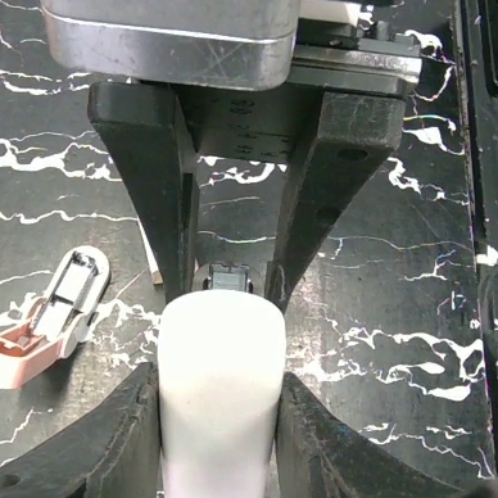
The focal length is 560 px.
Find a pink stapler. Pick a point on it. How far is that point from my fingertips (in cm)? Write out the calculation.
Where the fingertips would meet: at (218, 379), depth ≈ 14.9 cm
Pink stapler: at (23, 349), depth ≈ 25.2 cm
Forward = object depth − fingertip depth = 25.2 − 14.9 = 10.3 cm
Right of the fingertips ≈ -9.0 cm
Down from the fingertips ≈ -0.1 cm
Total distance = √(forward² + right² + down²) = √(10.3² + (-9.0)² + (-0.1)²) = 13.7 cm
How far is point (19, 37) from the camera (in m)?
0.36
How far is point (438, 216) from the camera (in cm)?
36.7
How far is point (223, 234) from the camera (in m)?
0.34
